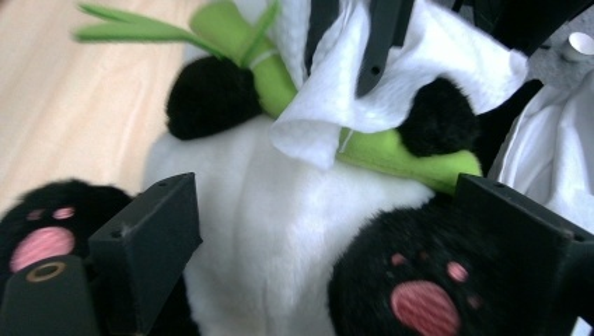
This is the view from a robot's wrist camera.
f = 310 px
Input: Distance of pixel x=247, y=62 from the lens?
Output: 121 millimetres.
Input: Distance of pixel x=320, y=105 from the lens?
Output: 87 millimetres.
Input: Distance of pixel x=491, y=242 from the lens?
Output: 70 millimetres.
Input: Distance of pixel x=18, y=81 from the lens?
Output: 214 millimetres.
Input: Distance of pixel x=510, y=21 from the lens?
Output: 368 millimetres.
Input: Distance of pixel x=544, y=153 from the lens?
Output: 285 millimetres.
